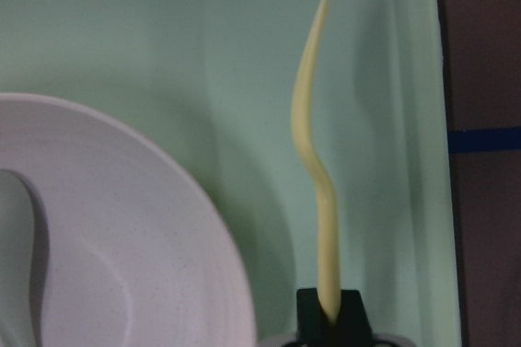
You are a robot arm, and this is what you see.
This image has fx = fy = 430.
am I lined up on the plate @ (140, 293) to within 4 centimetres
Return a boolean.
False

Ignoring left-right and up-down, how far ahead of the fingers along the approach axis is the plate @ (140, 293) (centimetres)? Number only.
3.3

